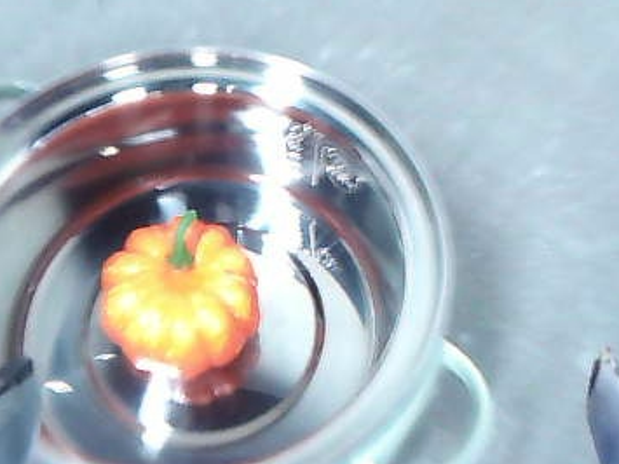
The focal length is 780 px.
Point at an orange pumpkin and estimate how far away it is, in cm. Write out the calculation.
Location: (180, 295)
Endpoints: (138, 370), (232, 235)
Size in pixels = √((232 - 138)² + (370 - 235)²) = 165 px
True size ≈ 8.0 cm
Depth = focal length · true size / size in pixels = 780 · 8.0 / 165 = 37.8 cm
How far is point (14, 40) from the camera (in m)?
0.585
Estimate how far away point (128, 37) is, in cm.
59.0
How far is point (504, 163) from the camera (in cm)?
55.1
